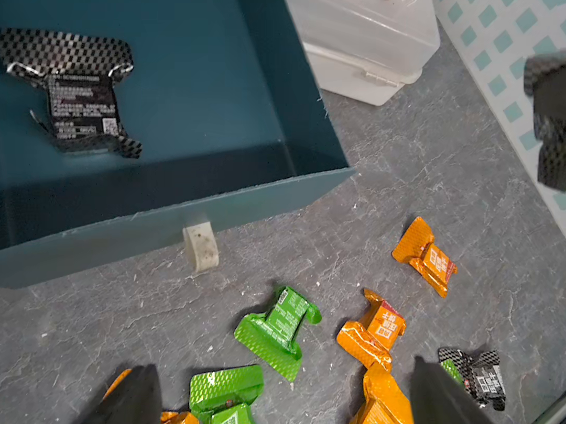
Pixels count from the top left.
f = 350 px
The photo places the loose cookies at <278, 326> at a depth of 347 millimetres.
